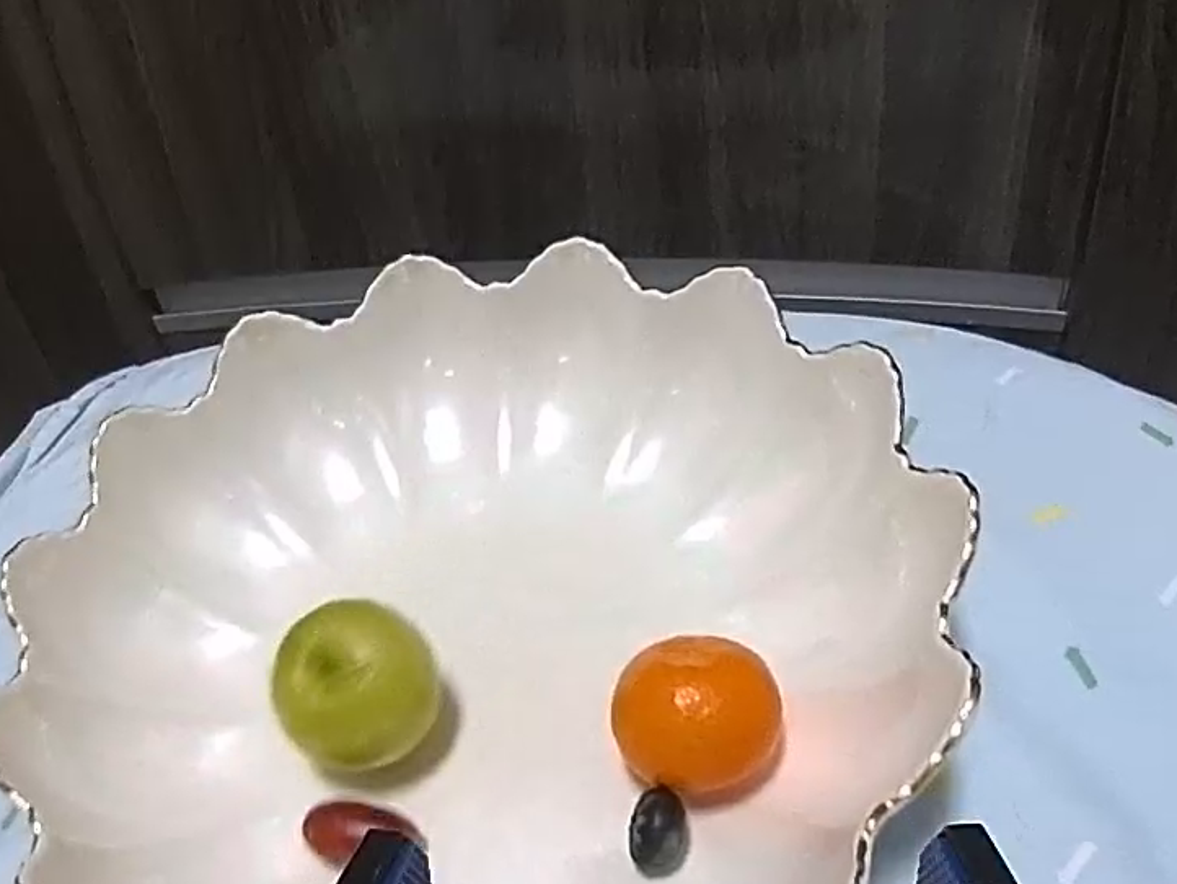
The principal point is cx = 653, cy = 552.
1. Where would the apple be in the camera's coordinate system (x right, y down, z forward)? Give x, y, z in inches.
(-3.4, 1.1, 10.4)
